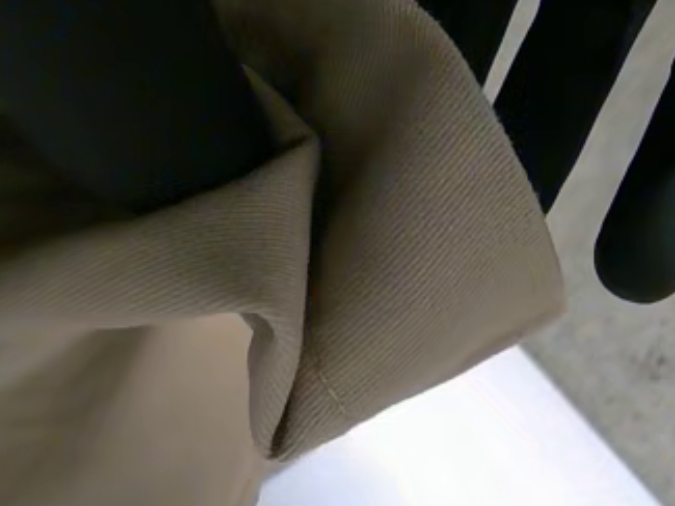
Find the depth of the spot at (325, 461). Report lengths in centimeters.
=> About 41.3 cm.
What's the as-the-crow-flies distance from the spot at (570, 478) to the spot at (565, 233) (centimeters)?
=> About 19.8 cm, straight-line.
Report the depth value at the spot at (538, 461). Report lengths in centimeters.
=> The camera is 54.6 cm from the spot at (538, 461).
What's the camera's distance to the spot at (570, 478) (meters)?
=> Roughly 0.555 m.
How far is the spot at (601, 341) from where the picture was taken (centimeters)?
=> It's 63.7 cm away.
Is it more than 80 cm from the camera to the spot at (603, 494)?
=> no
